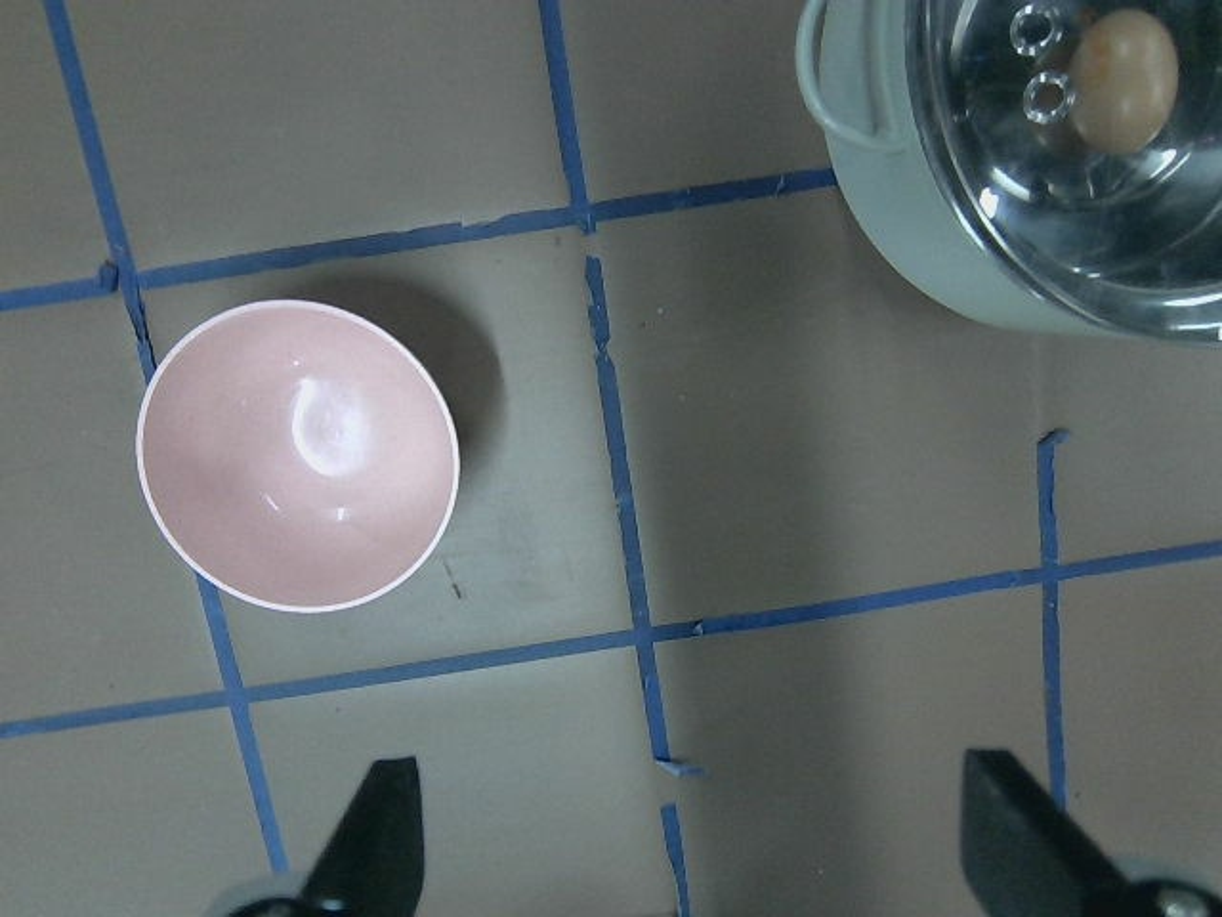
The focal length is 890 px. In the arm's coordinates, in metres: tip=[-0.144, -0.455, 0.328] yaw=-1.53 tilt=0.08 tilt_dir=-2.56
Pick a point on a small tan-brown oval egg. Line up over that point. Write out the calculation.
Small tan-brown oval egg: at (1127, 62)
Spot straight below the gripper: (618, 458)
Error right in the picture ≈ 0.216 m
Error up in the picture ≈ 0.180 m
Picture right, in the arm's axes = (cos(yaw), sin(yaw)) = (cos(-1.53), sin(-1.53)) = (0.041, -0.999)
Picture up, in the arm's axes = (-sin(yaw), cos(yaw)) = (0.999, 0.041)
Move = error right · picture right + error up · picture up = 0.216 · (0.041, -0.999) + 0.180 · (0.999, 0.041) = (0.189, -0.208) m
Goal = tip + move = (-0.144, -0.455) + (0.189, -0.208) = (0.045, -0.663) m
Length of the move = √(0.189² + (-0.208)²) = 0.281 m
Lined up before the move (within 0.02 m)? 0.281 ≥ 0.02, so no
